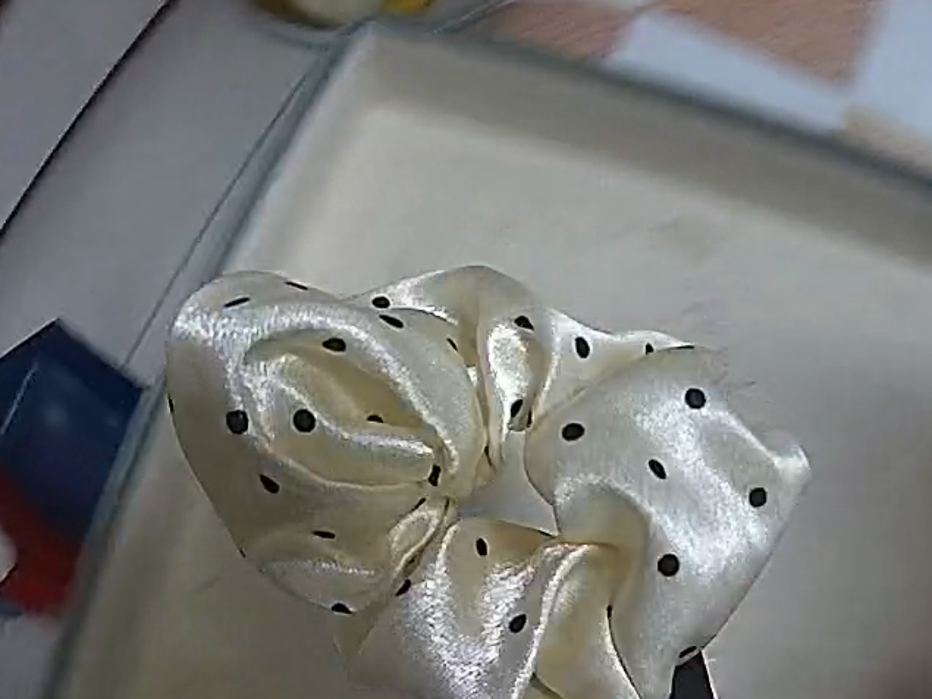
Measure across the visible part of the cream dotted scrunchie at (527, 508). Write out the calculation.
Physical size ≈ 5.4 cm
Edge pixels: (351, 661), (724, 397)
Size in pixels = √((724 - 351)² + (661 - 397)²) = 457 px
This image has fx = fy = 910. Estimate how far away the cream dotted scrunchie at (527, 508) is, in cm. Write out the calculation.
Depth = focal length · physical size / size in pixels = 910 · 5.4 / 457 = 10.8 cm
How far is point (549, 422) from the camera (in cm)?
10.2
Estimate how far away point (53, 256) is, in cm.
81.7
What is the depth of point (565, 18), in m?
0.24
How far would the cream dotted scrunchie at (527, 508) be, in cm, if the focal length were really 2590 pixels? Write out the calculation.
Depth = focal length · physical size / size in pixels = 2590 · 5.4 / 457 = 30.6 cm
